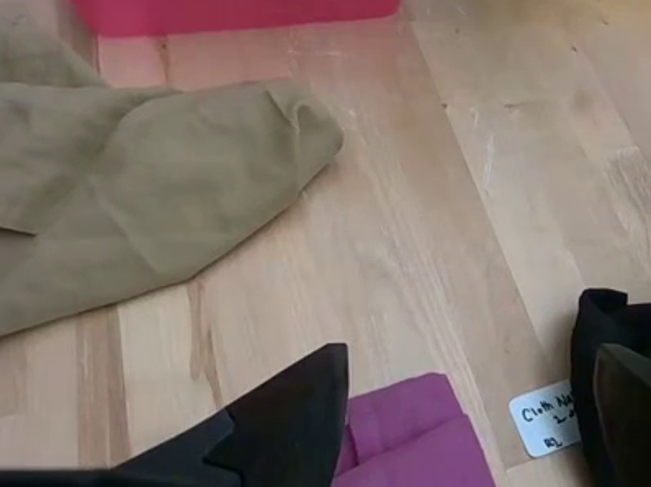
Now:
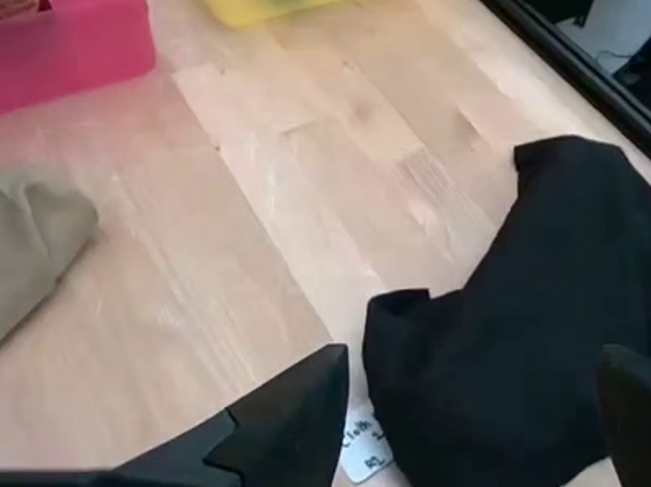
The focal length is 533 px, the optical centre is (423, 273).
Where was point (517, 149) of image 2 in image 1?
out of view
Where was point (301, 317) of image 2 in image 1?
[503, 290]
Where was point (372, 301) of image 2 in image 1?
[584, 292]
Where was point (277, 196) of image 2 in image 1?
[494, 166]
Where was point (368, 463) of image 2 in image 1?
[547, 442]
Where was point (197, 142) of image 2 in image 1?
[427, 96]
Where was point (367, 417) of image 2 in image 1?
[550, 399]
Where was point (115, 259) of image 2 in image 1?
[344, 189]
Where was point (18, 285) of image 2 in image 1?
[272, 193]
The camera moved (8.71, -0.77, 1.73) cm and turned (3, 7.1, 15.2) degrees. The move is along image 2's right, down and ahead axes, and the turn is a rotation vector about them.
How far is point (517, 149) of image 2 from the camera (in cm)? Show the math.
Same point in image 1: out of view, so can't triangulate
Estimated depth: about 41.7 cm
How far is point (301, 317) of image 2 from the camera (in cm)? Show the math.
Same point in image 1: (503, 290)
Lens distortion: small
With the camera's turn undone = (503, 290) rotated by (-3, -7.1, -15.2) degrees = (443, 305)
Shift in x = 443 - 301 = 142 px
Pixels from centre = 443 - 423 = 20 px
Depth = (focal length * move right - pixels from centre * move ahead) / shift = (533 * 8.71 - 20 * 1.73) / 142 = (4642.43 - 34.6) / 142 = 4607.83 / 142 = 32.4 cm
